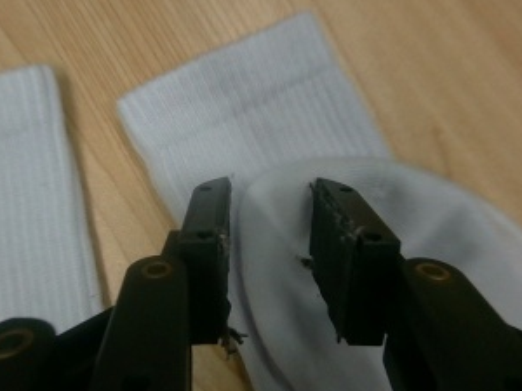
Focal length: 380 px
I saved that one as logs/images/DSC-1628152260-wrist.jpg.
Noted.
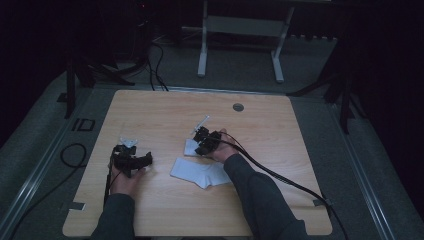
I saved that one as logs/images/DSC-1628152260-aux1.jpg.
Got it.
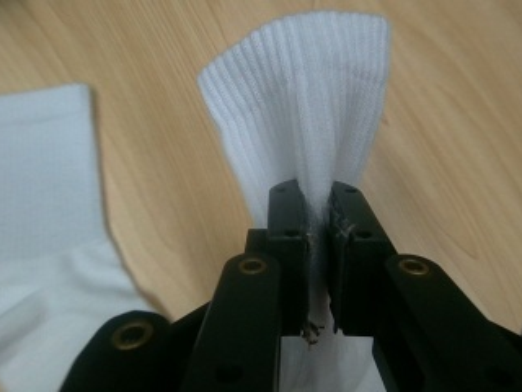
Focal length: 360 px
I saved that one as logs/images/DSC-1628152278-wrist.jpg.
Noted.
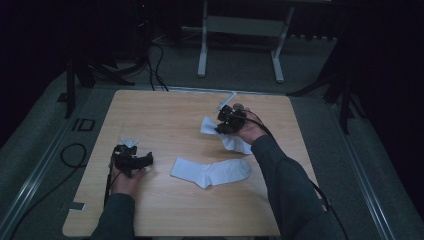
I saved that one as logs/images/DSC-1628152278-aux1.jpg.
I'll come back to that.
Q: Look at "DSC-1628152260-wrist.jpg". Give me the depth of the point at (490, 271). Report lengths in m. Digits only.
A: 0.106
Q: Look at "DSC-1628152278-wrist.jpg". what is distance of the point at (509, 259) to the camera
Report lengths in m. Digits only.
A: 0.210
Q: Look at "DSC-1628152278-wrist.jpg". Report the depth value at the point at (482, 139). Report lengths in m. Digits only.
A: 0.226
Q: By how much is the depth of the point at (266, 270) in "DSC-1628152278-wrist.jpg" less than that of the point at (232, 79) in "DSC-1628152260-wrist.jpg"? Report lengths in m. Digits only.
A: 0.040
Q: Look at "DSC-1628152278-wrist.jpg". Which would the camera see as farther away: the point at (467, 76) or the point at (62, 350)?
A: point at (467, 76)
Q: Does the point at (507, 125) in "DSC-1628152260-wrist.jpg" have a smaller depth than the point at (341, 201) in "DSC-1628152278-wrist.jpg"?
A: no
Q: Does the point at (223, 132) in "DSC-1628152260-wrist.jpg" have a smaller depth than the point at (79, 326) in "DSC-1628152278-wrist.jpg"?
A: yes
